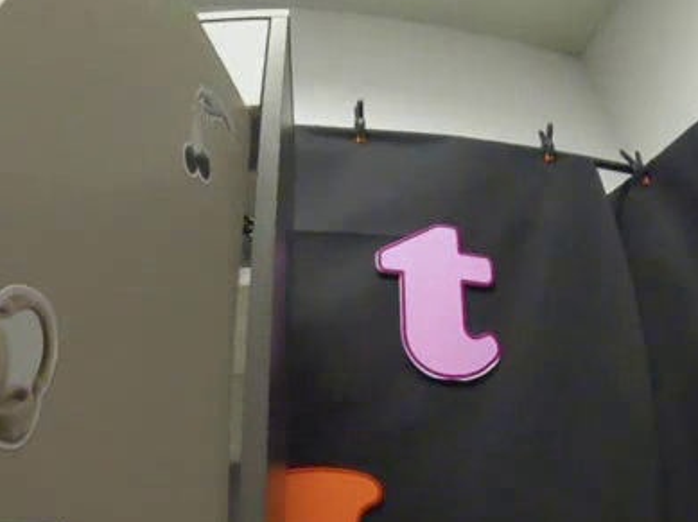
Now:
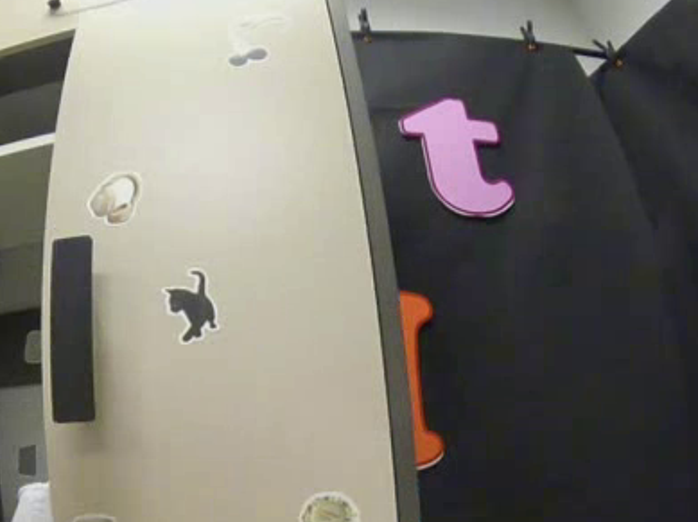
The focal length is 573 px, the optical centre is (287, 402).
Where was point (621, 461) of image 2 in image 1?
out of view
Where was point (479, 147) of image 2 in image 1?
[468, 291]
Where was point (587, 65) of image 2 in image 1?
[609, 182]
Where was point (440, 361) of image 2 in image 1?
out of view
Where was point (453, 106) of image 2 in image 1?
[444, 236]
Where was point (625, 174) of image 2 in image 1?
[634, 326]
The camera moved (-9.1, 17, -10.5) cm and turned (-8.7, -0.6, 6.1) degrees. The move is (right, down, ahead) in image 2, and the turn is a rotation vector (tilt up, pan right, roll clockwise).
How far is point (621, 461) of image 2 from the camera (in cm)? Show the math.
In image 1: out of view, so can't triangulate
Depth by eye ~ 81.5 cm
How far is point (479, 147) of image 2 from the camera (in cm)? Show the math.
In image 1: (468, 291)
Lens distortion: too large to triangulate
Depth by eye ~ 91.0 cm
